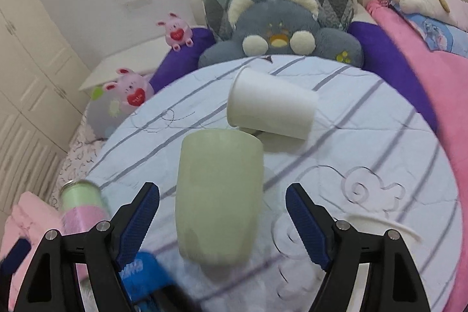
Answer farther or closer: relative to the camera, which way must the grey plush pillow at [276, 32] move to reach the white paper cup at [270, 109]?
=> closer
If the pale green cup at [220, 198] were pushed to the grey plush pillow at [276, 32], would it move closer to the viewer or farther from the viewer?
=> farther
which way does the pale green cup at [220, 198] move in the image to get to the white paper cup at [270, 109], up or down?
=> up
Does the white paper cup at [270, 109] measure over 1 inch across?
=> yep
Which direction on screen, down or up, brings the pale green cup at [220, 198] to the grey plush pillow at [276, 32]?
=> up
